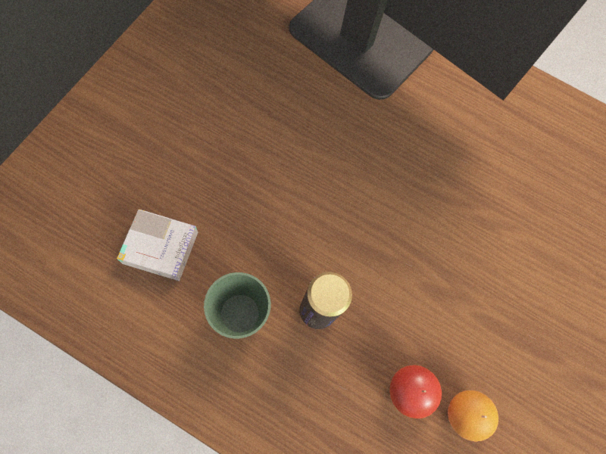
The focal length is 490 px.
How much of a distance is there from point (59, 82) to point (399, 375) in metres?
0.66

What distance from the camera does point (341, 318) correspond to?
695mm

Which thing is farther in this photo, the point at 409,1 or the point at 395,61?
the point at 395,61

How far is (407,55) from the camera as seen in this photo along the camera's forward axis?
0.84m

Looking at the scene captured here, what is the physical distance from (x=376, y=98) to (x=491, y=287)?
13.97 inches

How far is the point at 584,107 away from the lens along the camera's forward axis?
0.85 m

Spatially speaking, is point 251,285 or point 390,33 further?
point 390,33

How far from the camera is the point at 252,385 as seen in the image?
2.156 ft

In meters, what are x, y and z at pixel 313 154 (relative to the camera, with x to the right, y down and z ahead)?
(0.016, -0.115, 0.775)

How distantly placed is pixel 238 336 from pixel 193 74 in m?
0.45

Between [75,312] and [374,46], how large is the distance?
63.5cm

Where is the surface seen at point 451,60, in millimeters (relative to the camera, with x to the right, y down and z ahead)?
(228, -256, 746)

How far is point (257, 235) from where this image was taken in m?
0.72

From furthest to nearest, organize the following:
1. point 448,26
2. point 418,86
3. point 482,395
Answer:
point 418,86
point 448,26
point 482,395

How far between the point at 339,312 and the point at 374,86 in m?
0.42

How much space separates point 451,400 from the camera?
2.204ft

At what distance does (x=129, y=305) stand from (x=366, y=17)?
563 millimetres

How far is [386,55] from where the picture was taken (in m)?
0.83

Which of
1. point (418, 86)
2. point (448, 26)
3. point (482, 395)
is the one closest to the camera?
point (482, 395)

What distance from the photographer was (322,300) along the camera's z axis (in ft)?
1.86

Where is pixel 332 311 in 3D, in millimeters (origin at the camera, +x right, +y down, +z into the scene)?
(35, 98, 563)

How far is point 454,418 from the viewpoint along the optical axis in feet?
2.05
